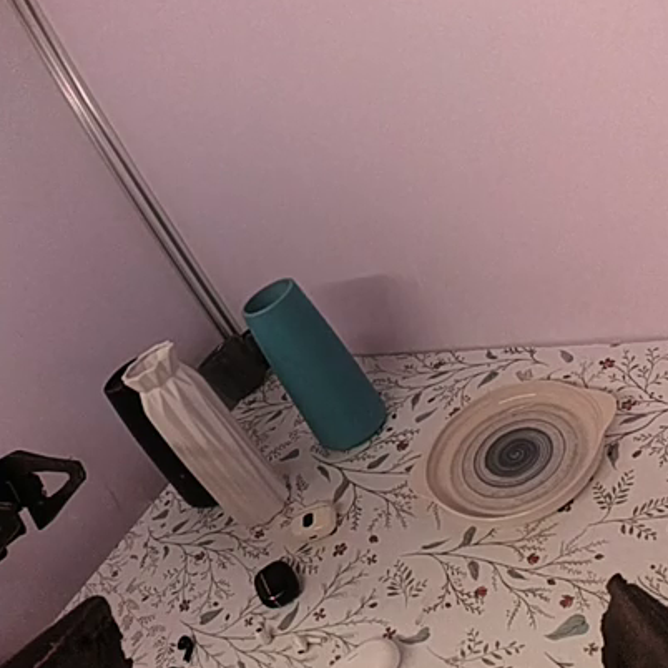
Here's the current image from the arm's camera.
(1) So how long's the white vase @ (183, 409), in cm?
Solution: Approx. 24.5 cm.
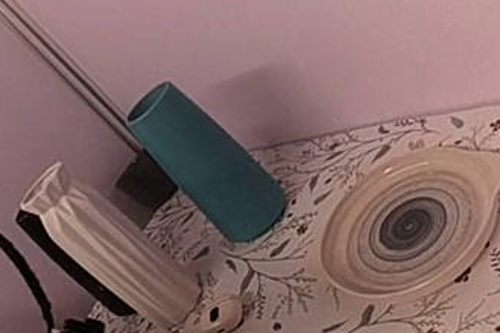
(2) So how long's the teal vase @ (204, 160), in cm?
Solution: Approx. 22.2 cm.
